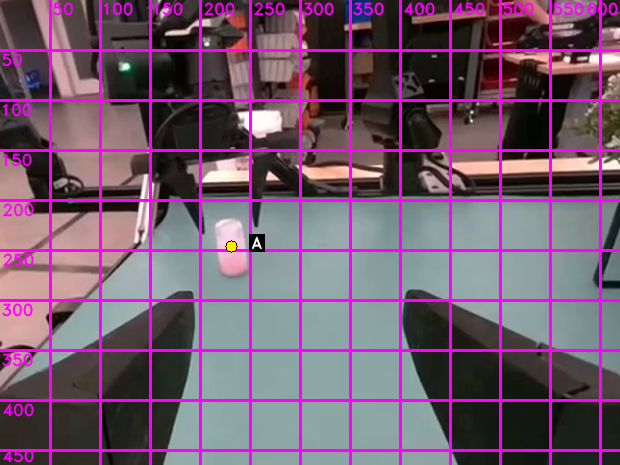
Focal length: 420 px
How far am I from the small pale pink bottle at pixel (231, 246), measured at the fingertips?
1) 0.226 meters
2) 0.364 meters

2) 0.364 meters

